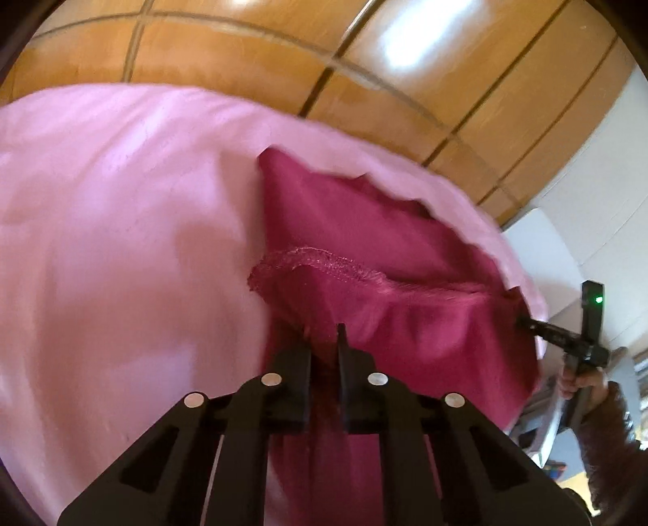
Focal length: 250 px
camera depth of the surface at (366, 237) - 24 centimetres
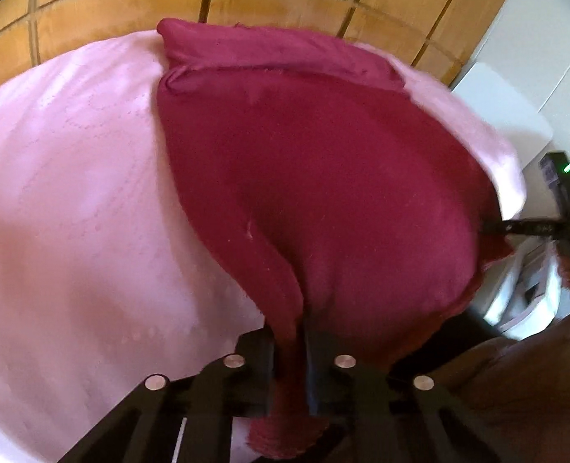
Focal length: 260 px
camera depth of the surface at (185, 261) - 12 centimetres
